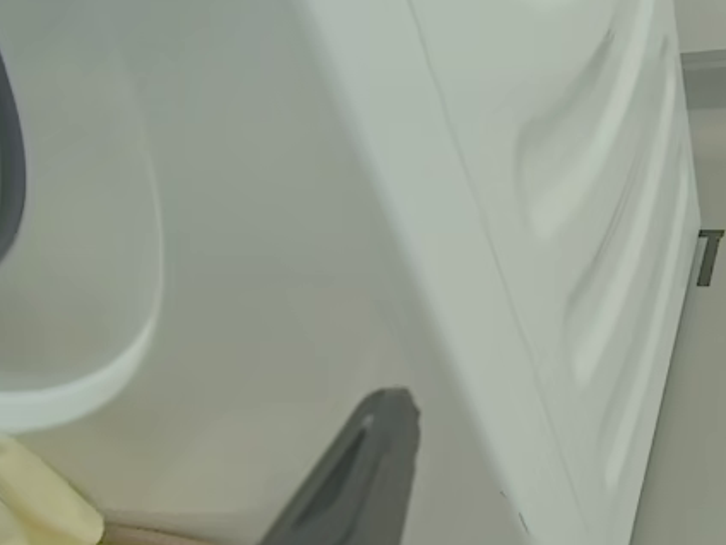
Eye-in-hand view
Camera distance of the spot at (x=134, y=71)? The depth is 27.6 centimeters.
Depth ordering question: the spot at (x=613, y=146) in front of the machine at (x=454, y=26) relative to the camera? No
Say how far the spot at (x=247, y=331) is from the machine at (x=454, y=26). My estimate is 14.1 centimeters.
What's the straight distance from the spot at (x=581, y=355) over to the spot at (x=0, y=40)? approx 28.5 centimeters
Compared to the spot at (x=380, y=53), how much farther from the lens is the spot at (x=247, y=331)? Around 8.0 centimeters deeper.
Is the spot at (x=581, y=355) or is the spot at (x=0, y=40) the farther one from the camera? Looks like the spot at (x=581, y=355).
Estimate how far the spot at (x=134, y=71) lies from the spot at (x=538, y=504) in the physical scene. Close to 24.5 centimeters.
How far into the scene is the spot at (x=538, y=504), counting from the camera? Close to 38.0 centimeters.
